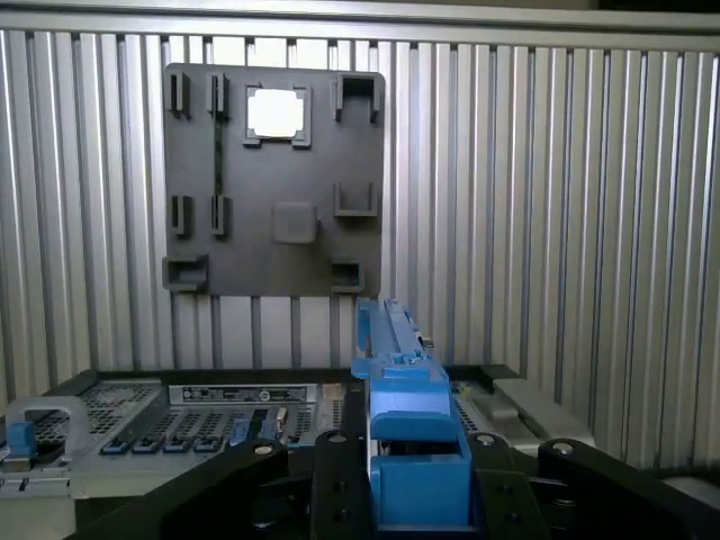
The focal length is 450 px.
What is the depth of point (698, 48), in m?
0.47
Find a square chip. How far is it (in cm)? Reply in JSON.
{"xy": [276, 111], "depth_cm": 41.8}
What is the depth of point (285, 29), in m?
0.44
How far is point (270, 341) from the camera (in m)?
0.45
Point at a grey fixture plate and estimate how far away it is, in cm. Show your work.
Position in the image: (269, 180)
Opposite edges: (270, 296), (274, 68)
Size in pixels = √((274 - 270)² + (296 - 68)²) = 228 px
Actual size ≈ 22.2 cm
Depth = focal length × actual size / size in pixels = 450 × 22.2 / 228 = 43.8 cm
